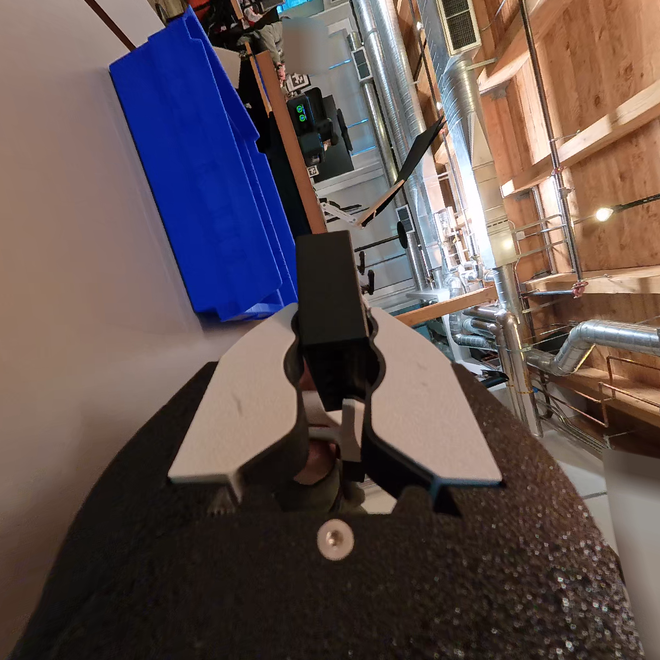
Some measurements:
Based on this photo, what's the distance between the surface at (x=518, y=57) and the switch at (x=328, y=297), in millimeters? 4588 millimeters
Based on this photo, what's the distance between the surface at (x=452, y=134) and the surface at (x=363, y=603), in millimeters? 4350 millimeters
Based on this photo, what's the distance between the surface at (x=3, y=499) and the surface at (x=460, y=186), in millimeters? 5182 millimeters
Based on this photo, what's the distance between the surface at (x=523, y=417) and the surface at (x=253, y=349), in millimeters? 4429 millimeters
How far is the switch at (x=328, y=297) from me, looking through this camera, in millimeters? 114 millimeters
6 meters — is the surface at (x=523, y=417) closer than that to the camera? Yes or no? yes
